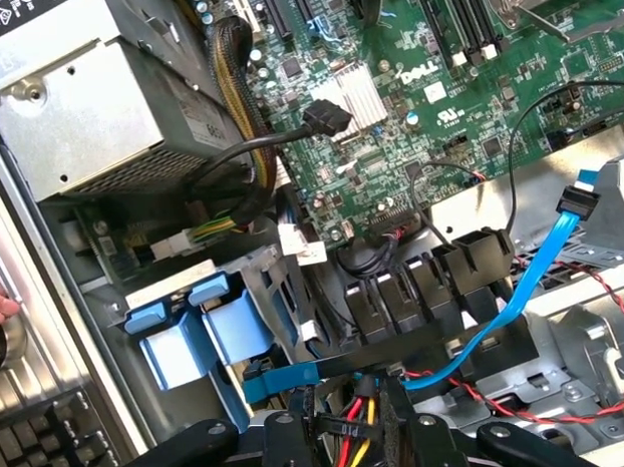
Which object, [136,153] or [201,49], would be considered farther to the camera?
[201,49]

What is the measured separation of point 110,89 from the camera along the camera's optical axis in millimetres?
159

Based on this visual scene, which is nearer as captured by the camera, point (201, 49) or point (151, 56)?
point (151, 56)

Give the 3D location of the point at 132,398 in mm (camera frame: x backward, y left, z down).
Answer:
(-174, 80, 74)

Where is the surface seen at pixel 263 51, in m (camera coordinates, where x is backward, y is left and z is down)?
(-0.296, 0.037, -0.137)

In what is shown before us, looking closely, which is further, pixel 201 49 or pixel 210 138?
pixel 201 49

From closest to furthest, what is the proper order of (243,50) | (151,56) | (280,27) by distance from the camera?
(151,56) < (243,50) < (280,27)

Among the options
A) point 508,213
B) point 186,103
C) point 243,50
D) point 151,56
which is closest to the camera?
point 151,56

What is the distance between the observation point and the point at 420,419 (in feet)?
0.313

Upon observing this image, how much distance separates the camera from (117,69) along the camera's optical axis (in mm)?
158

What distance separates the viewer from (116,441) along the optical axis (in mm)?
347

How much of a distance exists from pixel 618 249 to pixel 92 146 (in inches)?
11.14

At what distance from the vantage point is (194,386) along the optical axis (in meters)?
0.222

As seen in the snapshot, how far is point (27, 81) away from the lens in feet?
0.528

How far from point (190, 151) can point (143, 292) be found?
70 mm

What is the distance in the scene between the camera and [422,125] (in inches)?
11.53

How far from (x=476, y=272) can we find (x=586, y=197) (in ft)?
0.230

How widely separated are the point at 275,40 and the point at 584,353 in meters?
0.279

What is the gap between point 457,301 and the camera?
23.0 cm

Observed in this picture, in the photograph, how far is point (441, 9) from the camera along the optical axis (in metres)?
0.263

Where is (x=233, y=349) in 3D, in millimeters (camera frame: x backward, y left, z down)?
(-176, 35, 52)

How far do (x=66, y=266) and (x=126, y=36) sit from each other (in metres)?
0.100

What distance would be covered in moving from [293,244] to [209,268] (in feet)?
0.272
